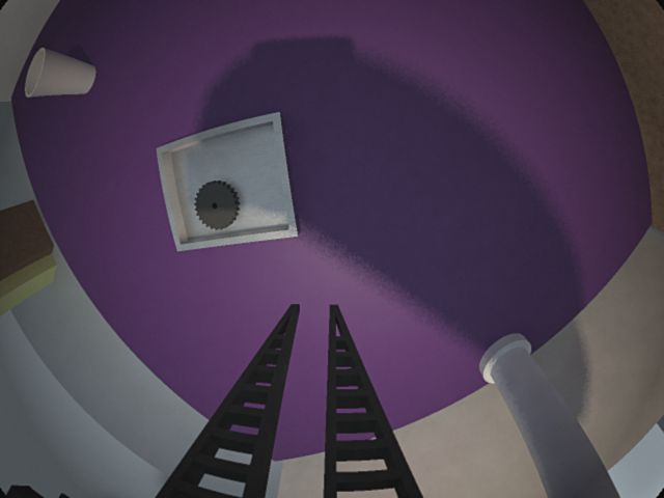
Prompt: How far is the gear seen at [223, 201] from me, looking through this camera in cm?
Response: ~23.9 centimetres

Prompt: Pick the nearer of pixel [379, 102] and pixel [298, 399].
Response: Pixel [379, 102]

Prompt: Say which is more distant from the camera: pixel [504, 46] or pixel [436, 355].
Response: Pixel [436, 355]

Prompt: how far away is the gear seen at [223, 201] from the tray seen at [244, 173]
Measure in cm.
Response: ~3.5 centimetres

Prompt: How far back from the lens is the tray seen at [244, 173] in cm?
Response: ~23.8 centimetres

Prompt: Does pixel [408, 121] sit beyond the 9.6 centimetres mark from the camera?
Response: Yes

Prompt: Estimate depth: pixel [220, 194]. Measure in cm.
Response: ~23.6 centimetres

Prompt: Estimate depth: pixel [521, 139]. Measure in cm.
Response: ~21.3 centimetres

